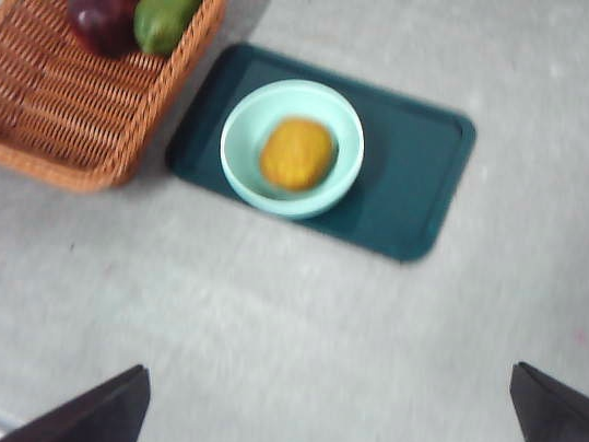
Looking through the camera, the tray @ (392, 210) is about 45.0 centimetres away.
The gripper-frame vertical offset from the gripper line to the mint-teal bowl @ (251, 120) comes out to 3.0 centimetres up.
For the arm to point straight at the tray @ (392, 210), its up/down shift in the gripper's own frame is 4.8 centimetres down.
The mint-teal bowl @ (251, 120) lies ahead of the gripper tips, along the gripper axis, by 34.4 centimetres.
